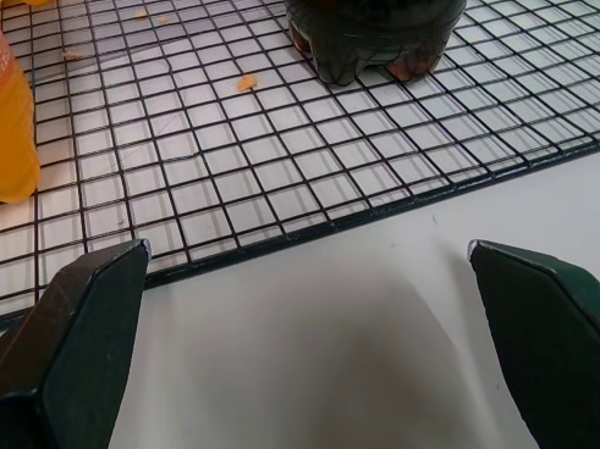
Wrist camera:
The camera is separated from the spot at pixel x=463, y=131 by 6.3 inches.
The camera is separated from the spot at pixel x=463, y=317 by 4.7 inches.
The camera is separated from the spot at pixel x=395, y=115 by 6.6 inches.
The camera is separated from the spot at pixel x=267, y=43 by 8.0 inches.
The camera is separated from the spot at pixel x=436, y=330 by 4.6 inches.
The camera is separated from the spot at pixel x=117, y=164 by 6.0 inches.
